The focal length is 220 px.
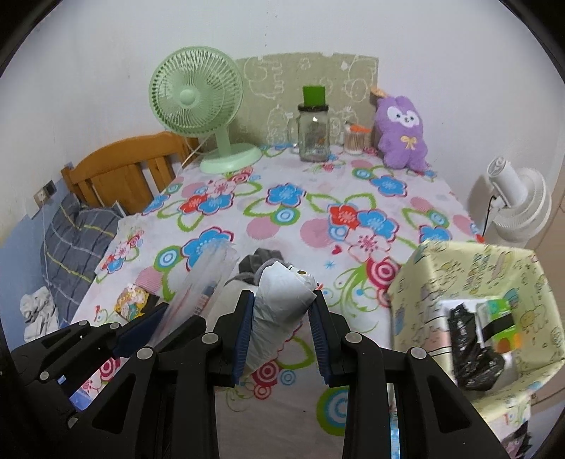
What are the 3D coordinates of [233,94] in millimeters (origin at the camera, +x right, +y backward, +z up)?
(-94, -353, 294)

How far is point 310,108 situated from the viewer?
1.337 feet

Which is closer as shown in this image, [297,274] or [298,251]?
[297,274]

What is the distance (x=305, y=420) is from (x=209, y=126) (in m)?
0.52

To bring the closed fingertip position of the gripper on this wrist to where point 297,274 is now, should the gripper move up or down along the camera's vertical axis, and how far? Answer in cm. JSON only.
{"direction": "up", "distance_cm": 2.0}

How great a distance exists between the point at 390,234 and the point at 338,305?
151mm

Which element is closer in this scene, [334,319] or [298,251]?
[334,319]

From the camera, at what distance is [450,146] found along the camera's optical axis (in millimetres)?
492

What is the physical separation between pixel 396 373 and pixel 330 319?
3.7 cm

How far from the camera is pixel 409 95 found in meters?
0.43

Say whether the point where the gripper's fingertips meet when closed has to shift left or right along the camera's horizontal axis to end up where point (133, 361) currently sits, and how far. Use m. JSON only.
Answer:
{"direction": "left", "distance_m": 0.054}

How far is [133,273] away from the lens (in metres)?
0.29

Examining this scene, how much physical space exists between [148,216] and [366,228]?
1.405ft

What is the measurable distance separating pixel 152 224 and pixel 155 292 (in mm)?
179

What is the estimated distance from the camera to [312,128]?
437 millimetres

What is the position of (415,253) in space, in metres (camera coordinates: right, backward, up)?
(0.119, -0.166, -0.010)

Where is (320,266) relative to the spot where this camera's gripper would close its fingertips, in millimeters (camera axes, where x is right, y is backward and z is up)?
(49, -146, 6)

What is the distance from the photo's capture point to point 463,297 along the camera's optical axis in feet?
0.61

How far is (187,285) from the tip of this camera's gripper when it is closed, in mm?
66

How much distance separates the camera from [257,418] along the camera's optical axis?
0.15m

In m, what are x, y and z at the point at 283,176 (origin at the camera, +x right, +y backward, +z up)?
(0.005, -0.455, 0.141)

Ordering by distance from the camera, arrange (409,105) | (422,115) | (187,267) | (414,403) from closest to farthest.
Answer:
(414,403)
(187,267)
(409,105)
(422,115)

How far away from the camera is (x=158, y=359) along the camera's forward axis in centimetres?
6.5

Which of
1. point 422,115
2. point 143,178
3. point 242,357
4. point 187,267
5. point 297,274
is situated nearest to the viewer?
point 242,357

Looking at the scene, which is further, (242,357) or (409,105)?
(409,105)

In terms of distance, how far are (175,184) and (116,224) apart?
0.49 meters

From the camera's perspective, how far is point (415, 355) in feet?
0.20
